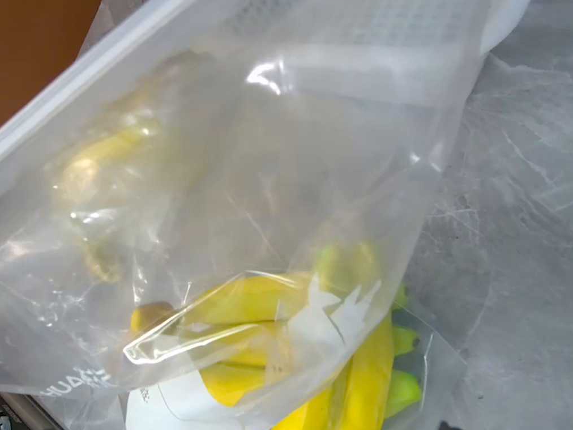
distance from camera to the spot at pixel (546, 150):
28.1cm
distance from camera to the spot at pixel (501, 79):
31.3cm
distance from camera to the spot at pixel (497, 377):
24.6cm
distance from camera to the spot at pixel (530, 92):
30.0cm
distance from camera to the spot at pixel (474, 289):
26.9cm
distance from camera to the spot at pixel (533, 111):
29.4cm
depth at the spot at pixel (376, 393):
20.9cm
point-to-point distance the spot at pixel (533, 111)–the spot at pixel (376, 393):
22.0cm
